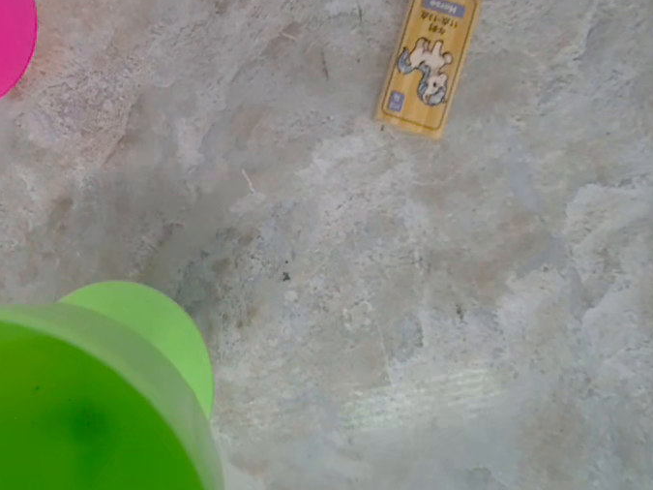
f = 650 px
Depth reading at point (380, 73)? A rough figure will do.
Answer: approx. 30 centimetres
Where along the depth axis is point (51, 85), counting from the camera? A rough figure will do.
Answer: approx. 29 centimetres
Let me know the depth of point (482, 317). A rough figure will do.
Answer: approx. 31 centimetres
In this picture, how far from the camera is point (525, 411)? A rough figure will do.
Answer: approx. 31 centimetres
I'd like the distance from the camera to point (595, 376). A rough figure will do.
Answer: approx. 31 centimetres
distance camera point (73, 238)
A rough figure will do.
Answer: approx. 29 centimetres
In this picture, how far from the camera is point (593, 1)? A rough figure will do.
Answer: approx. 30 centimetres
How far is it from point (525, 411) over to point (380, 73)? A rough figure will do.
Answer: approx. 16 centimetres
